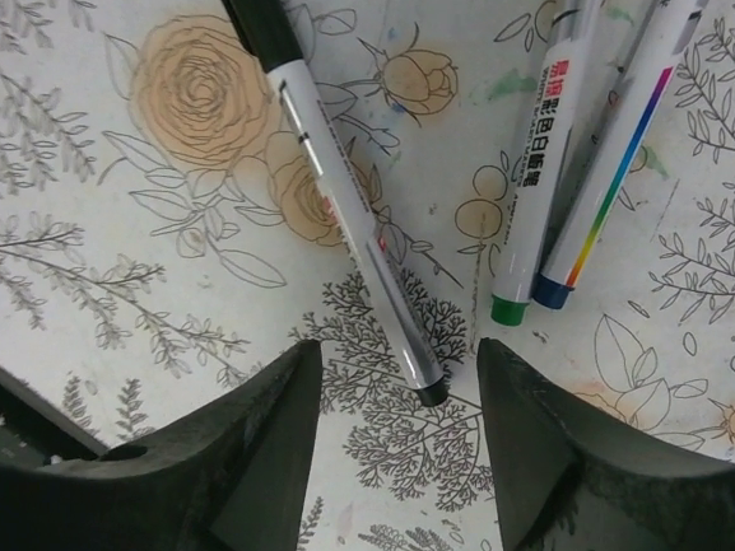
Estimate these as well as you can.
Looking at this photo, what's the depth of the spot at pixel <205, 20>? Reply in plain English.
In camera coordinates, the spot at pixel <205, 20> has a depth of 14.4cm.

For the log: distance between the spot at pixel <219, 415> and the spot at pixel <487, 465>? Reply in plain English.
The distance from the spot at pixel <219, 415> to the spot at pixel <487, 465> is 10.7cm.

How far off is the spot at pixel <457, 484> from whoever took this picture? Reply in plain English.
Looking through the camera, the spot at pixel <457, 484> is about 17.5cm away.

